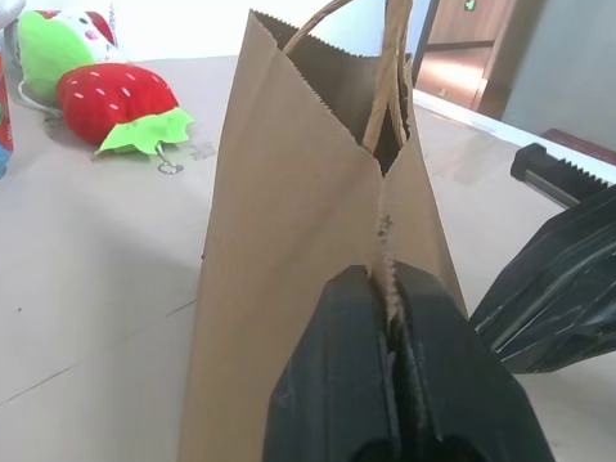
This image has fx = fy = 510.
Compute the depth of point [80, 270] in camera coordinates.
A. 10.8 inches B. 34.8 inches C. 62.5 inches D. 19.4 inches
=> A.
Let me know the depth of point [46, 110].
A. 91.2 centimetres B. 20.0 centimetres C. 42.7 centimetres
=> C.
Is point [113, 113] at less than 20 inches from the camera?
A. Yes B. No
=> A.
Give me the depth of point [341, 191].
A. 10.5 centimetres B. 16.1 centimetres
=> A.
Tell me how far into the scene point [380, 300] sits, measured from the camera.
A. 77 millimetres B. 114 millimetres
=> A.
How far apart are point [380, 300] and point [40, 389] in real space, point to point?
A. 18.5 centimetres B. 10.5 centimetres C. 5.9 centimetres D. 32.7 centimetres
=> A.
